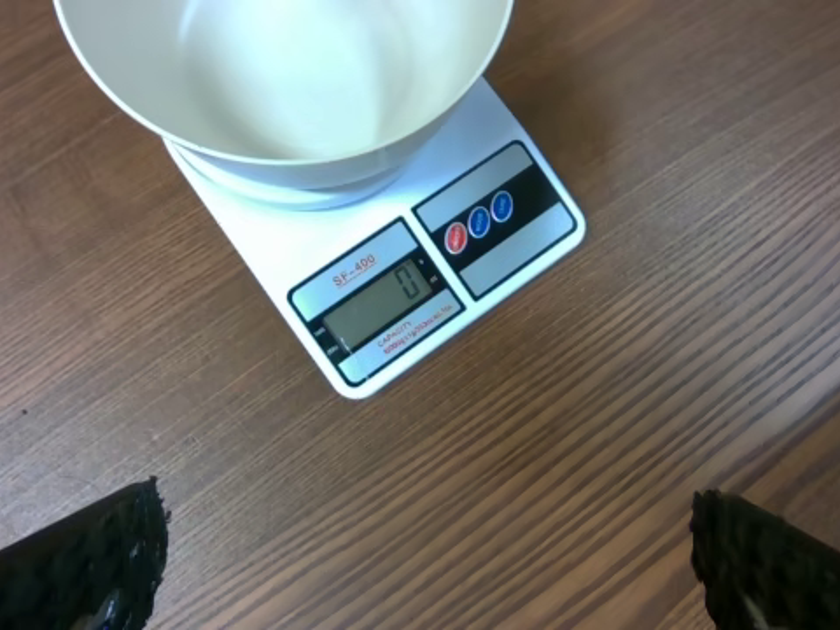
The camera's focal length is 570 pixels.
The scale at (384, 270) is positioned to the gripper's left.
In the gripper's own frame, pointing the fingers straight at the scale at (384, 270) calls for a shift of 1 inch to the left and 1 inch down.
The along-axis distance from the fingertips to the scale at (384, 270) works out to 7 inches.
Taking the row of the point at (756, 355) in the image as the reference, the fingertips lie below it.
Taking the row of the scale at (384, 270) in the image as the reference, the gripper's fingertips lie below it.
